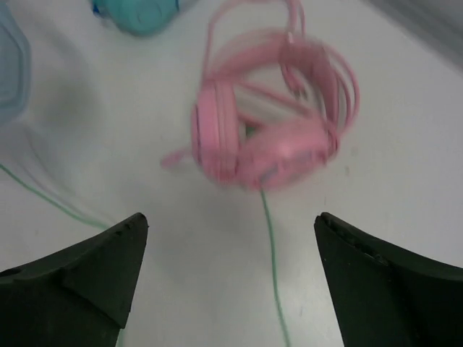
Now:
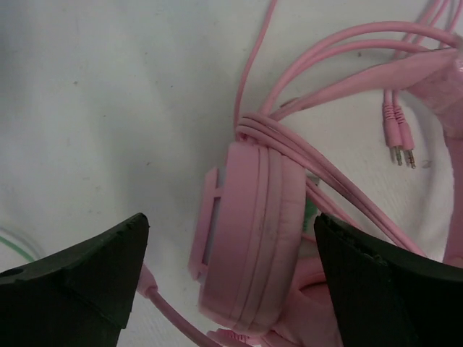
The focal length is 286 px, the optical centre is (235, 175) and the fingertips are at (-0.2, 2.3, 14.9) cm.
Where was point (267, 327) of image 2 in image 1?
[235, 155]
